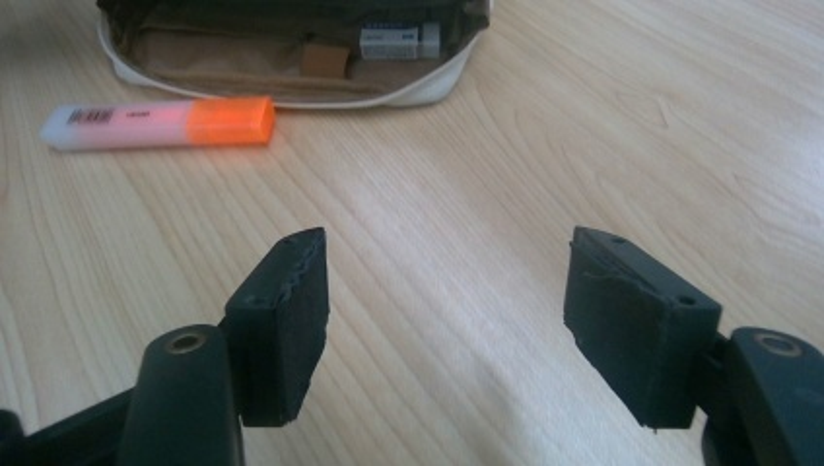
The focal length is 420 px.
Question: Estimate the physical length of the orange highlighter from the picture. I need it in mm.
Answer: 119 millimeters

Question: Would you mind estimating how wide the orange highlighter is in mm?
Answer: 22 millimeters

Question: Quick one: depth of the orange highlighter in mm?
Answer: 208 millimeters

